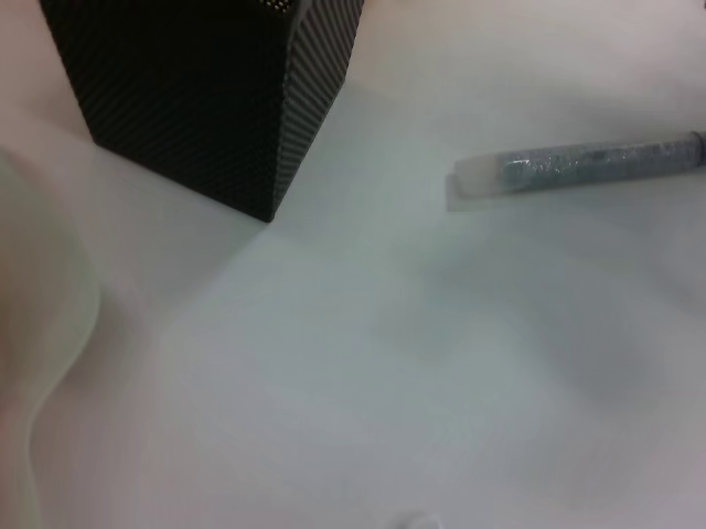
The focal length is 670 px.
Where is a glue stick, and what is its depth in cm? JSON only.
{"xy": [585, 165], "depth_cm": 25.5}
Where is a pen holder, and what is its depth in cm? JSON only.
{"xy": [211, 99], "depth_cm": 18.5}
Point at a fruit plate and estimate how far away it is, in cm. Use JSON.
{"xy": [33, 332], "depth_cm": 19.6}
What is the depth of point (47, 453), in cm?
20.6
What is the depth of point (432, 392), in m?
0.228
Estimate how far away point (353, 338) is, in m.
0.231
